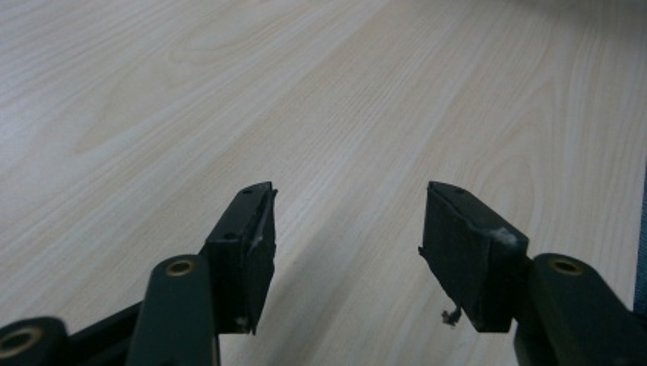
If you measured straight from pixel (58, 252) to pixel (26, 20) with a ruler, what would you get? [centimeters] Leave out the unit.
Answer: 16.4
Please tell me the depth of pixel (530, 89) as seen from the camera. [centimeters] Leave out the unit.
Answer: 21.9
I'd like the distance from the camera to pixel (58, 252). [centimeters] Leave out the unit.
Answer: 13.0
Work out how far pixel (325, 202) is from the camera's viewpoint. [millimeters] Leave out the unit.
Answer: 156
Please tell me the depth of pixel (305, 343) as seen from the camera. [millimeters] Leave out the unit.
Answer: 123
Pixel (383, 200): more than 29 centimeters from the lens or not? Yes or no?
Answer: No.
